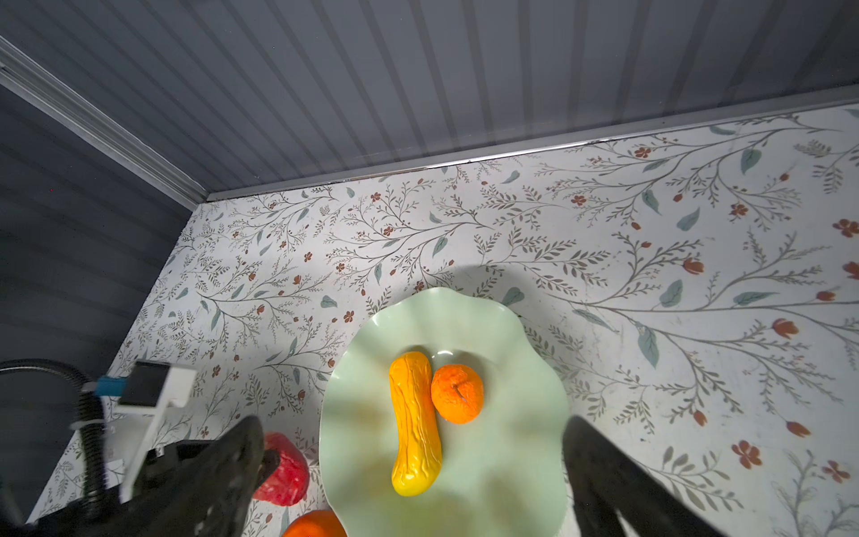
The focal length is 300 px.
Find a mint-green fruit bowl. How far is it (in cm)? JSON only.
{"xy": [496, 491], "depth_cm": 26.1}
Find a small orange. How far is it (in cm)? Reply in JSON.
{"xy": [457, 385], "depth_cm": 28.6}
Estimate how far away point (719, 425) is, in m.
0.242
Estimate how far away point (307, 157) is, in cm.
58.9
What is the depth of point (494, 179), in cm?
43.0
